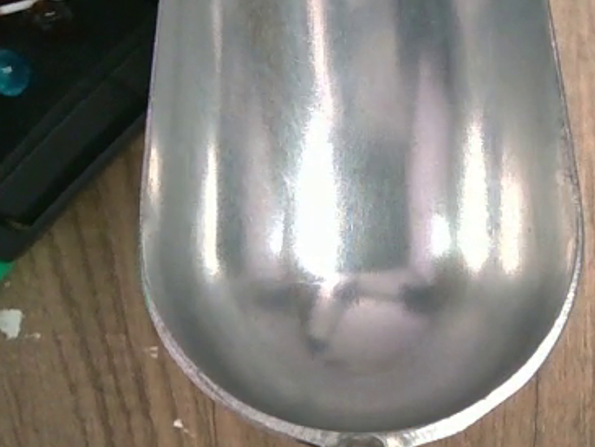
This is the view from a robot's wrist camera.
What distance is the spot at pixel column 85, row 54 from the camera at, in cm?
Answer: approximately 23.6 cm
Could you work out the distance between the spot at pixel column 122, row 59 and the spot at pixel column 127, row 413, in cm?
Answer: approximately 15.0 cm
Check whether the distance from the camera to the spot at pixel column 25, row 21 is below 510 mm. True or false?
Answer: true
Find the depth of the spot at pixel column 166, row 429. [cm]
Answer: approximately 27.3 cm
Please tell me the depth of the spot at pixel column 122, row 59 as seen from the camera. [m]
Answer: approximately 0.199 m
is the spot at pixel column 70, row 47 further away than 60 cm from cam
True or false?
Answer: false
